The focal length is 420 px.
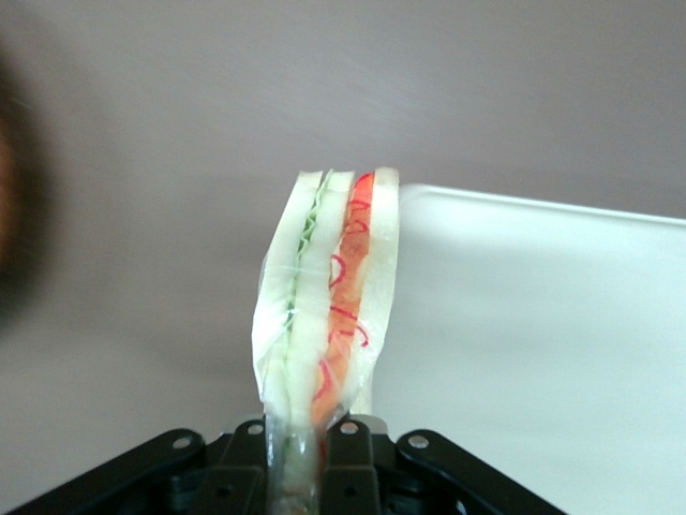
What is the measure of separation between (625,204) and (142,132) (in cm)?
32.8

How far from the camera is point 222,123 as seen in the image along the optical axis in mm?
281

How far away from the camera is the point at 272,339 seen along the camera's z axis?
13.1 centimetres

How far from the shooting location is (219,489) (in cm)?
8.6

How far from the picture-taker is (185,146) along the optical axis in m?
0.286

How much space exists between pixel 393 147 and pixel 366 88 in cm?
4.1

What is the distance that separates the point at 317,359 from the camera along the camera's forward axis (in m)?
0.127

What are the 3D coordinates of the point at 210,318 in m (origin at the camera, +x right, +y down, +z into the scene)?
(-0.102, 0.041, 0.312)

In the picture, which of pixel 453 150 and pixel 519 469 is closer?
pixel 453 150

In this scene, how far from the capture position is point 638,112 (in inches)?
10.10

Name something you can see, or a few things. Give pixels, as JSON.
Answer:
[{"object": "clear-wrapped triangular sandwich", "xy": [327, 302]}]

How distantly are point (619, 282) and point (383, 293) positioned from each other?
0.217 m

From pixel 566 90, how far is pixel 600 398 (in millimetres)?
213

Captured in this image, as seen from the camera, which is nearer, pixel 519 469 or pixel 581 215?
pixel 581 215

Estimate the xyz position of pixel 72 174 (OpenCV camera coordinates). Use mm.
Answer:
(-196, -64, 296)

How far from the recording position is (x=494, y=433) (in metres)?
0.309

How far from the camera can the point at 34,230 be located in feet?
1.009
